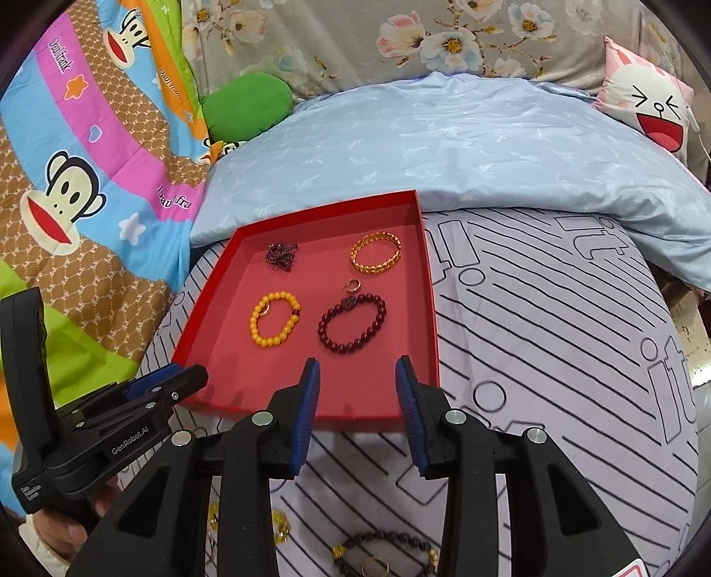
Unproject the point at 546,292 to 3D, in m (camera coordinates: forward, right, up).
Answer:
(0.215, 0.178, 0.006)

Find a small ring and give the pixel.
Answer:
[353,286]

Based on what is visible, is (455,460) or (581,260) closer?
(455,460)

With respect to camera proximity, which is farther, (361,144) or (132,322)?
(361,144)

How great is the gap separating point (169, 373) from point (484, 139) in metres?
0.526

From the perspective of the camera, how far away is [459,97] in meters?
0.572

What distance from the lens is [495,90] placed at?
0.575m

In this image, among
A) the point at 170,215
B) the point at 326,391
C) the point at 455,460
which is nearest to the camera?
the point at 455,460

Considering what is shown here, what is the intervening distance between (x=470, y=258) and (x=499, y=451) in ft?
0.752

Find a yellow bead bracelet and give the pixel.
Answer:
(266, 340)

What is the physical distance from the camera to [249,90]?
2.358 feet

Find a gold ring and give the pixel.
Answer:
[376,565]

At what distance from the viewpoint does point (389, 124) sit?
49.8 centimetres

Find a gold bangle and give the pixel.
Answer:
[376, 266]

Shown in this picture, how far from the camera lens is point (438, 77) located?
0.687 m

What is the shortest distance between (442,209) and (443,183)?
0.033 metres

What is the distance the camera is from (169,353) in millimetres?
295

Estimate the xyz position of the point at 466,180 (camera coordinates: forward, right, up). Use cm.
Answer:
(29.9, 13.6, 14.7)

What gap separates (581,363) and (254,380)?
0.293 meters

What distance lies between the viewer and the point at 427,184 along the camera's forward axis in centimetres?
31.0

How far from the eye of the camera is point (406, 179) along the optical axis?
0.332 m

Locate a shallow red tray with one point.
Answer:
[429, 310]

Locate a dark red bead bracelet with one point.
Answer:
(350, 349)
